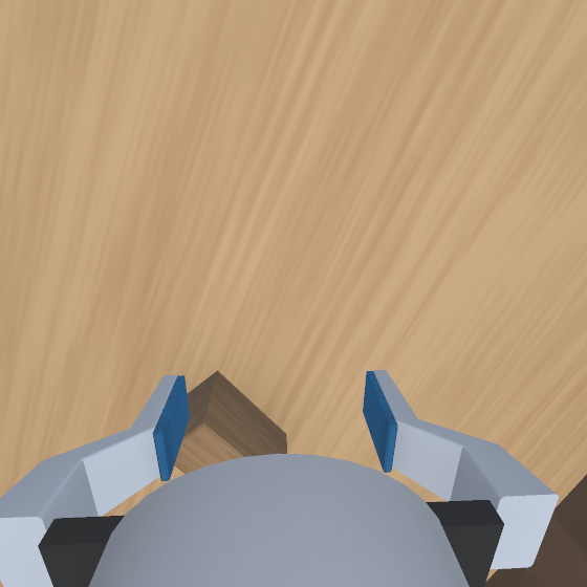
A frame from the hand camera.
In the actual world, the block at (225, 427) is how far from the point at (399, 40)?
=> Roughly 16.3 cm.
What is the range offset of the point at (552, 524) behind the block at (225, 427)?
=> Roughly 34.7 cm.
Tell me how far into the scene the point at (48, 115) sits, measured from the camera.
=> Roughly 13.1 cm.
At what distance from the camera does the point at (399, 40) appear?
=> Roughly 12.8 cm.
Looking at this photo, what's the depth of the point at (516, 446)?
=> Roughly 20.2 cm.
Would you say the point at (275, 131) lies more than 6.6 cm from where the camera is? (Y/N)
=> Y.
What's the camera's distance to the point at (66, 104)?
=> Roughly 13.0 cm.
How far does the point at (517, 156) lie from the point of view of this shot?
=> Roughly 14.5 cm.
